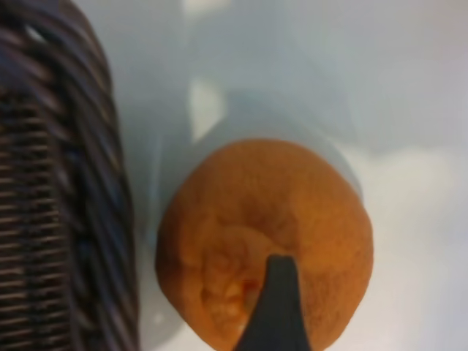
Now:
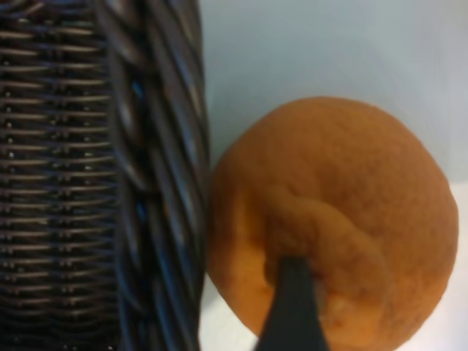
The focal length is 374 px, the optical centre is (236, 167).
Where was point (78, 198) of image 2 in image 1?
[47, 247]
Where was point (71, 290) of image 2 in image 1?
[48, 331]
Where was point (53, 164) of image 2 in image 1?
[24, 220]
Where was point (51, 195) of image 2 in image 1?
[24, 248]
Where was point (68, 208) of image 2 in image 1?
[39, 256]
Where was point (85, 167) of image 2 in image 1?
[53, 219]
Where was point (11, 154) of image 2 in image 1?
out of view
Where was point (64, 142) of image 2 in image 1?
[33, 200]
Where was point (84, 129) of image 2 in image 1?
[49, 186]
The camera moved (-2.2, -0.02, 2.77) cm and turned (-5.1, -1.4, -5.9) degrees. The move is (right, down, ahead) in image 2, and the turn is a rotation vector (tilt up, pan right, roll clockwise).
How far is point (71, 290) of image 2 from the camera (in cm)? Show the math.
Same point in image 1: (48, 331)
Lens distortion: small
Without the rotation = (48, 331) rotated by (5.1, 1.4, 5.9) degrees = (52, 273)
Disparity in x = 52 − 71 = -19 px
Pixels from centre = 52 − 236 = -184 px
Depth = (focal length × move right − pixels from centre × move ahead) ÷ disparity = (374 × (-2.2) − (-184) × 2.77) ÷ (-19) = (-822.8 − (-509.68)) ÷ (-19) = -313.12 ÷ (-19) = 16.5 cm
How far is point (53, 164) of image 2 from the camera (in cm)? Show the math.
Same point in image 1: (24, 220)
Lens distortion: small
Without the rotation = (24, 220) rotated by (5.1, 1.4, 5.9) degrees = (35, 165)
Disparity in x = 35 − 53 = -18 px
Pixels from centre = 35 − 236 = -201 px
Depth = (focal length × move right − pixels from centre × move ahead) ÷ disparity = (374 × (-2.2) − (-201) × 2.77) ÷ (-18) = (-822.8 − (-556.77)) ÷ (-18) = -266.03 ÷ (-18) = 14.8 cm
